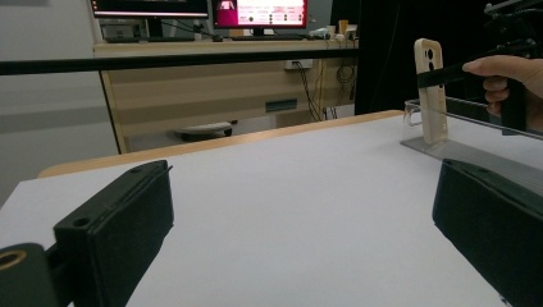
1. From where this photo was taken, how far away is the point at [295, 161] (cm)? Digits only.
42
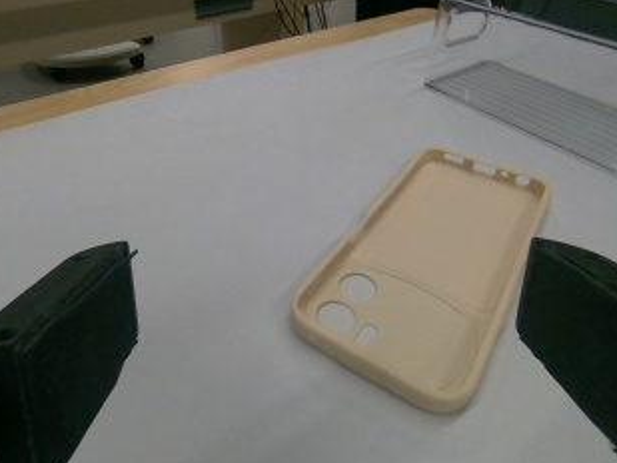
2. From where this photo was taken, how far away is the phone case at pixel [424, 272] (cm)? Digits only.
22
